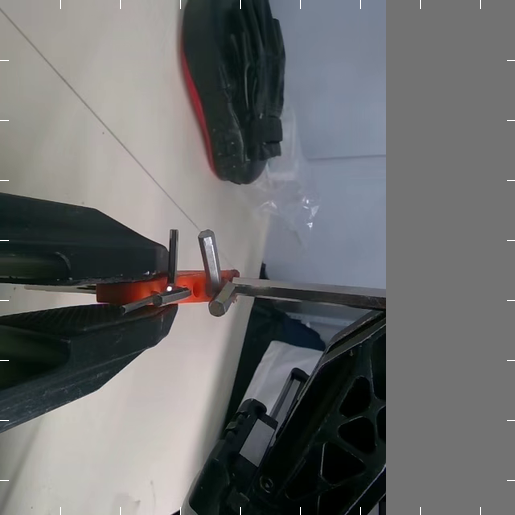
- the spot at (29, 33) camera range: 219 millimeters
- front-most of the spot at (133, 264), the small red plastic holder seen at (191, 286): the spot at (133, 264)
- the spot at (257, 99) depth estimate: 411 millimeters
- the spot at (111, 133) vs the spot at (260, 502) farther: the spot at (111, 133)
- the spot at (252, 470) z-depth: 96 millimeters
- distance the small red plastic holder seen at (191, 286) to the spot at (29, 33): 236 millimeters
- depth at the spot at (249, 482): 93 millimeters
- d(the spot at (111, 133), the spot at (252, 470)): 286 millimeters
